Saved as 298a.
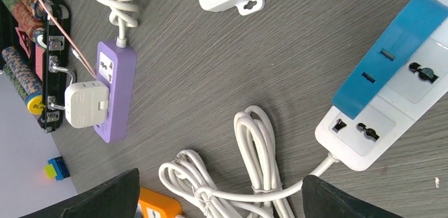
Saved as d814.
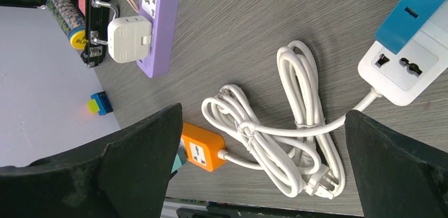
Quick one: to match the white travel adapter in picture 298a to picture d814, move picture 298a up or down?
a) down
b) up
b) up
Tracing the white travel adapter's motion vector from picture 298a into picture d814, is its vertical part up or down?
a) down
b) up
b) up
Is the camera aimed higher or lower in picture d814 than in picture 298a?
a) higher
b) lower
b) lower
